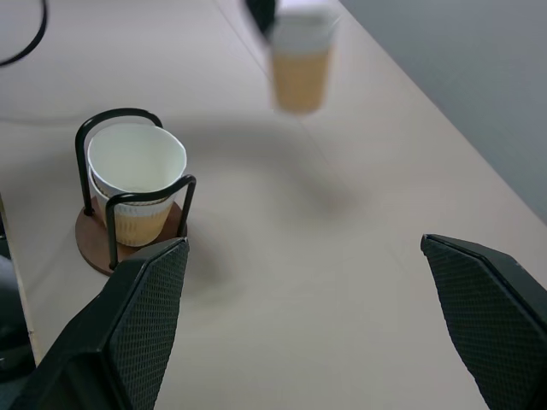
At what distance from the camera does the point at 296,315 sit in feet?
1.173

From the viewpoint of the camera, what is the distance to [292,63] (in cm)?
30.9

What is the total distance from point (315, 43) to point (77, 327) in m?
0.298

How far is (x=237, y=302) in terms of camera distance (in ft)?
1.119

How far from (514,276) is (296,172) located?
40.8cm

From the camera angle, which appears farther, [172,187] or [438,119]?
[438,119]

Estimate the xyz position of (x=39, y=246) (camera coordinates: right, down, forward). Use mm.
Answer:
(-209, 37, 304)

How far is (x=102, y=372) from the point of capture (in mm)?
58

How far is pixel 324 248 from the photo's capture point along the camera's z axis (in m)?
0.422

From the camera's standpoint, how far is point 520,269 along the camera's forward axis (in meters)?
0.073

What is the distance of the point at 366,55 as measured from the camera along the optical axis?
0.764 m

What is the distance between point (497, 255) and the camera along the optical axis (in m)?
0.079

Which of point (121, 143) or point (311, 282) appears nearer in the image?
point (121, 143)

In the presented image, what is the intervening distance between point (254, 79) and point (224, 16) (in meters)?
0.172

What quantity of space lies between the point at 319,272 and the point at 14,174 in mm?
339

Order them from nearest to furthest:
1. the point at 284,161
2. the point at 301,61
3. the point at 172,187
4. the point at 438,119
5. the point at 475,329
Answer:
the point at 475,329 → the point at 172,187 → the point at 301,61 → the point at 284,161 → the point at 438,119

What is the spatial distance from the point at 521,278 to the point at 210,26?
64.0 cm

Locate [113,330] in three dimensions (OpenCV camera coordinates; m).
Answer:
(-0.028, 0.023, 0.061)

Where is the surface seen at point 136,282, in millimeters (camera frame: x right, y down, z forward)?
(-29, 17, 72)

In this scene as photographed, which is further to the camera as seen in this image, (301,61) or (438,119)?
(438,119)

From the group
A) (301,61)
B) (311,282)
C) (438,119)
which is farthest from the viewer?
(438,119)

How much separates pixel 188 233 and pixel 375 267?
241 millimetres

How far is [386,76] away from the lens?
29.43 inches
